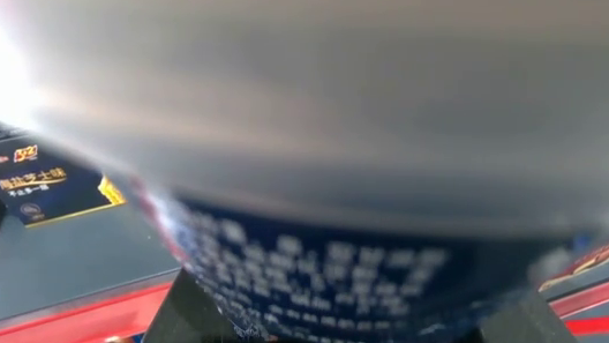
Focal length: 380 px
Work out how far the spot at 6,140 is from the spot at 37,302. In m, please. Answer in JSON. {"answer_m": 0.144}
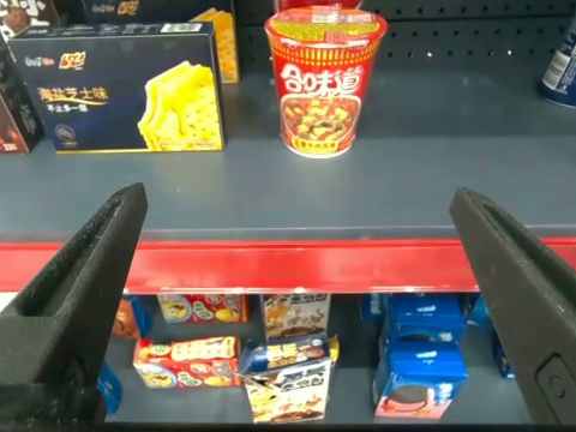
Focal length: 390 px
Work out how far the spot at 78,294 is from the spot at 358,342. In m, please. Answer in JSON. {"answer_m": 0.558}
